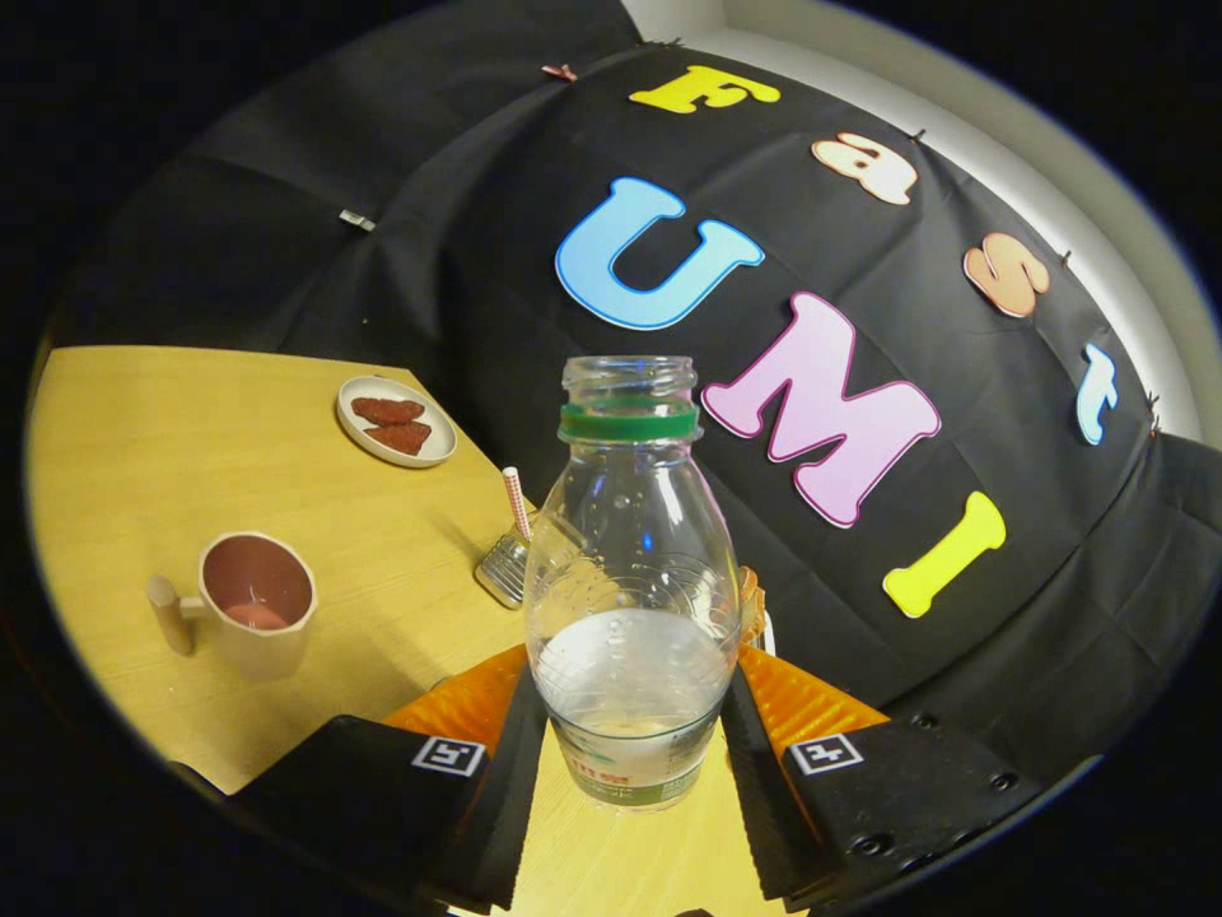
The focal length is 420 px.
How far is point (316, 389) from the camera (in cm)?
54.4
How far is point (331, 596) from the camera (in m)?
0.301
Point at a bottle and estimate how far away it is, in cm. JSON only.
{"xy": [633, 573], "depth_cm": 9.3}
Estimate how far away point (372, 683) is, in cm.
25.1
